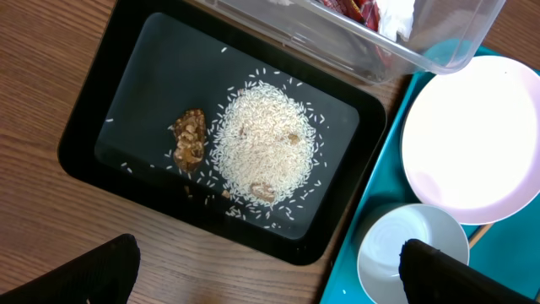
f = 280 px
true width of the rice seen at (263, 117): 11 cm
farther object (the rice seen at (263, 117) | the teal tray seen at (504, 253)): the teal tray
